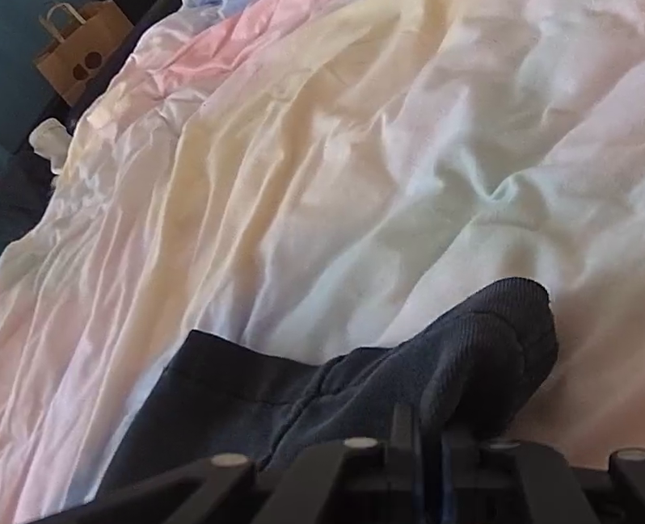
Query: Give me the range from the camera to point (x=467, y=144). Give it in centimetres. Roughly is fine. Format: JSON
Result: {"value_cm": 27}
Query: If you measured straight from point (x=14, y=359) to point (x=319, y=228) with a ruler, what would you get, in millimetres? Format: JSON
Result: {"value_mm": 389}
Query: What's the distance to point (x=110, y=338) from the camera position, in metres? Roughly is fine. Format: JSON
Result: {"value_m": 0.43}
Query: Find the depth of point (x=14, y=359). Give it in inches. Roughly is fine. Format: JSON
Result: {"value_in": 21}
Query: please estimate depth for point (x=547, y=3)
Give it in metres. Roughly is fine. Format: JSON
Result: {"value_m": 0.28}
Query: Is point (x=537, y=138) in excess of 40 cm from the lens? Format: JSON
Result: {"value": false}
